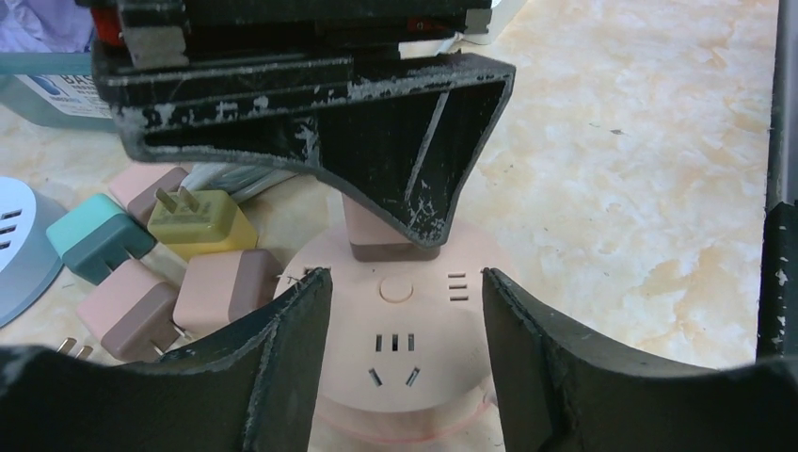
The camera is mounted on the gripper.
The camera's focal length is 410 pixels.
### If I'm looking through this camera, how far away is the yellow plug?
~8.2 inches.

### How wide is the yellow plug, so I know how far to open the claw?
~1.3 inches.

